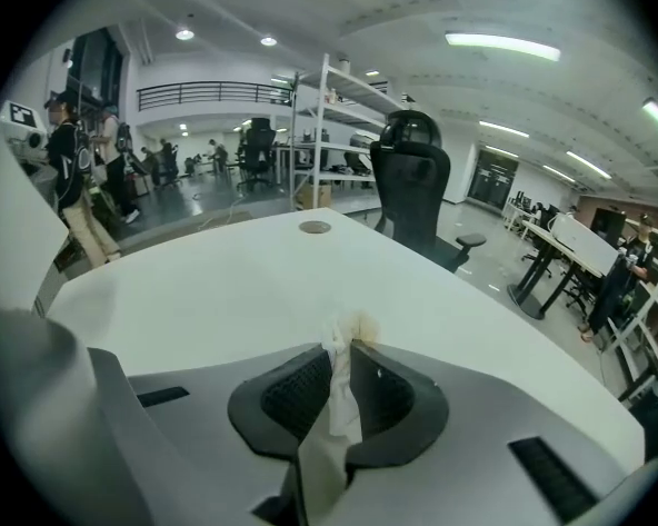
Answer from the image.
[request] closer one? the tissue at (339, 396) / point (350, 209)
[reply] Closer: the tissue at (339, 396)
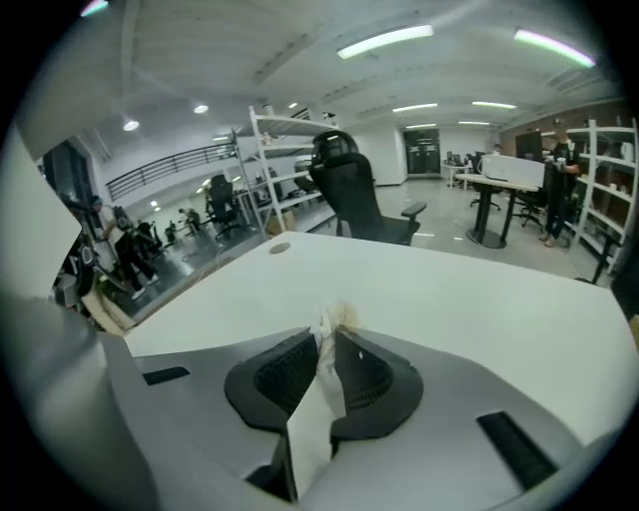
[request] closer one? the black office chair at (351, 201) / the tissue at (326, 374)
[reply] Closer: the tissue
